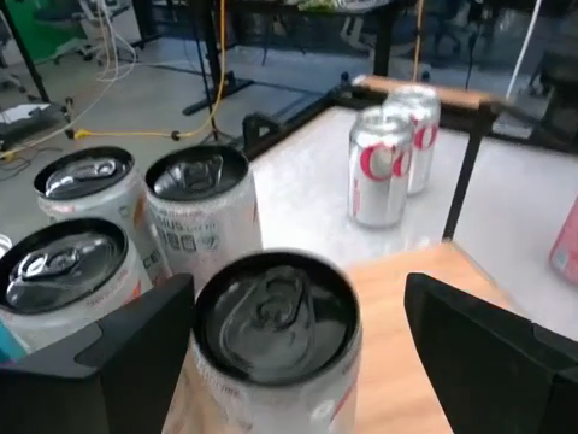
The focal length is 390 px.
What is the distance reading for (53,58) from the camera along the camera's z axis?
416.8cm

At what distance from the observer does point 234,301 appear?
0.369 ft

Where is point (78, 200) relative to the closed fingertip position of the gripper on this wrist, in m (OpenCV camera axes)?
(-0.106, -0.028, 0.075)

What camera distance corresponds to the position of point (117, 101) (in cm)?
327.6

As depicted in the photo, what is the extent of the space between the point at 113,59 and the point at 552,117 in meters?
4.529

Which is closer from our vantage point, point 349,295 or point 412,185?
point 349,295

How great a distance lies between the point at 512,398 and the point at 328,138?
1.966ft

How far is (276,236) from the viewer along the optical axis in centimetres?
45.9

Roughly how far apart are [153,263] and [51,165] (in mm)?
80

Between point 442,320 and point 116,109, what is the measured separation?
3.529 metres

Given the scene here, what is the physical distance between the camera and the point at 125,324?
0.233ft

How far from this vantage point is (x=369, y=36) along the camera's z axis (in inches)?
119.66

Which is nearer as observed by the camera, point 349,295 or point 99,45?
point 349,295

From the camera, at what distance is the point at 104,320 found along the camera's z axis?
0.242 feet

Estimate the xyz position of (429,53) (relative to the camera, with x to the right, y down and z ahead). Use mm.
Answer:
(1134, -1327, 3253)

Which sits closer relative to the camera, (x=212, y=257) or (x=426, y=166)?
(x=212, y=257)

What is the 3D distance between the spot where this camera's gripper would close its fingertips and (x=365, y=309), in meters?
0.215

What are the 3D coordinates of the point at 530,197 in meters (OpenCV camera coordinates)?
(0.292, -0.024, 0.491)

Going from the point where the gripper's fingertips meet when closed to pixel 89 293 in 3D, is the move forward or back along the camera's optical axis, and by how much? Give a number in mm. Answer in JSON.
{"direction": "forward", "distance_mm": 27}

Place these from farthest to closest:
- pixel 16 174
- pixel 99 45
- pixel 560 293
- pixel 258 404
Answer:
pixel 99 45 → pixel 16 174 → pixel 560 293 → pixel 258 404

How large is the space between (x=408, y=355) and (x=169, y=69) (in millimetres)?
4126

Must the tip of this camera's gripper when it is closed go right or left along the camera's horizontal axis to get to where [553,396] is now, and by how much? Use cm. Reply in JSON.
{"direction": "right", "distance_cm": 3.7}

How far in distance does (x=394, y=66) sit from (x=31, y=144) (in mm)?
2633

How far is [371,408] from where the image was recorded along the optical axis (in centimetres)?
23.6

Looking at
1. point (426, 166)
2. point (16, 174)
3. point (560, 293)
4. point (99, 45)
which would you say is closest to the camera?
point (560, 293)

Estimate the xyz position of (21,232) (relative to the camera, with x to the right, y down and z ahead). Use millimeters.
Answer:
(-1428, 80, 1966)

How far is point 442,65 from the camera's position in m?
3.346
